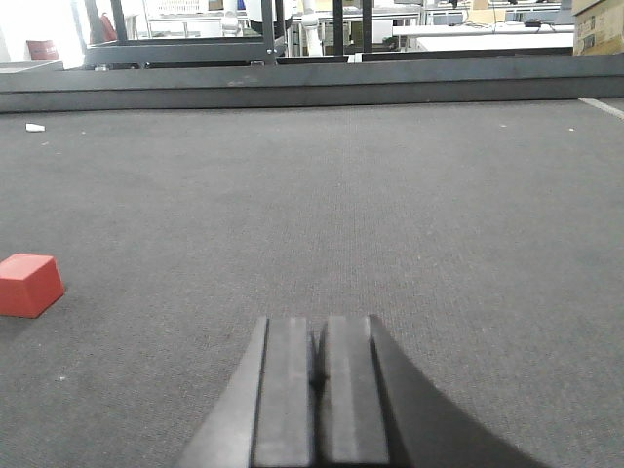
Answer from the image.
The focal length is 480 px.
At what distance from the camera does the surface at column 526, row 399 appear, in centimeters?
27.1 centimeters.
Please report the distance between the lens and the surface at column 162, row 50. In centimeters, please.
157.8 centimeters.
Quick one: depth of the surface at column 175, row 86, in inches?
37.9 inches.
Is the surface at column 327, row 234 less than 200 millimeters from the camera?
Nope.
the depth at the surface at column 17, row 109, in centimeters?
100.9 centimeters.
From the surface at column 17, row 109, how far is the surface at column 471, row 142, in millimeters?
904 millimeters.
